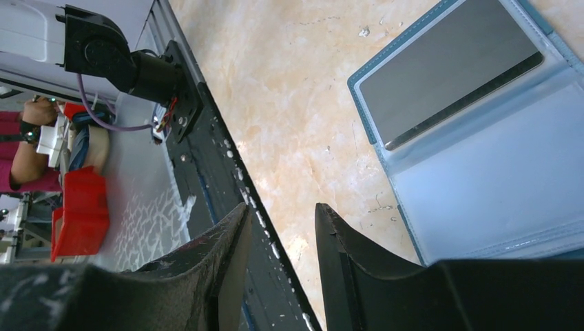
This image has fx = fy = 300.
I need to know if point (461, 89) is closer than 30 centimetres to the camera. yes
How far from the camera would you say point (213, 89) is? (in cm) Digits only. 38.2
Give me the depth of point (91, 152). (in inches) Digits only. 26.3
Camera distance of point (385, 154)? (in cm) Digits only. 18.4
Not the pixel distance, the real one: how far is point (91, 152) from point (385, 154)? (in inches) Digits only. 27.7
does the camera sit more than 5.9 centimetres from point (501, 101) yes
